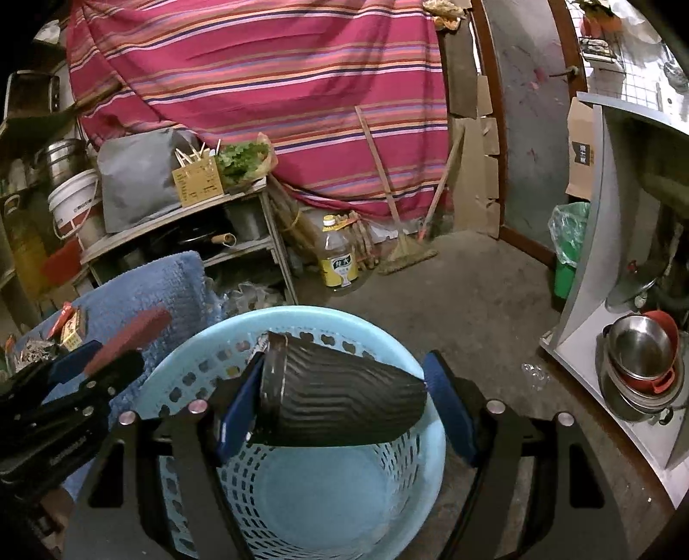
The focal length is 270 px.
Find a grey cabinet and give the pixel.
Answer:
(603, 276)

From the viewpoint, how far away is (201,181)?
27.60 inches

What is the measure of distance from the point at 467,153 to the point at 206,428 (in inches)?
62.96

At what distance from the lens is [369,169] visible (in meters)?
1.21

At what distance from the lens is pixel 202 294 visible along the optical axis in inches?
17.33

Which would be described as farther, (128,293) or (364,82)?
(364,82)

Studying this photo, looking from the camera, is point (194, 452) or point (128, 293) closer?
point (194, 452)

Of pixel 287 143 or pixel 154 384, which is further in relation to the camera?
pixel 287 143

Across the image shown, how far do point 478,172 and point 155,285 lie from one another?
1.54 m

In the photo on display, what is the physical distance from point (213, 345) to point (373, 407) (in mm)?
197

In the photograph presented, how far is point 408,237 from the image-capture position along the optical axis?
4.241ft

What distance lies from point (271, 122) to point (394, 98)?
0.61 m

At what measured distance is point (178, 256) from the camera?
18.70 inches

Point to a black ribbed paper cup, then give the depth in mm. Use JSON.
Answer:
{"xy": [340, 401], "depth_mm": 100}

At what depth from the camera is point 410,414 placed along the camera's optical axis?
11.1 centimetres

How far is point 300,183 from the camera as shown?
3.801 feet

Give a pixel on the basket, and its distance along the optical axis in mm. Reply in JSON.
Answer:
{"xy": [327, 487], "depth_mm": 247}

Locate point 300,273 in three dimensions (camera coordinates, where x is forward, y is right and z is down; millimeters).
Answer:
(1269, -219, -48)

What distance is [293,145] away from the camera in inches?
41.94

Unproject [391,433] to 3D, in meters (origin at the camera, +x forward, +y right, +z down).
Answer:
(0.113, 0.022, 0.073)
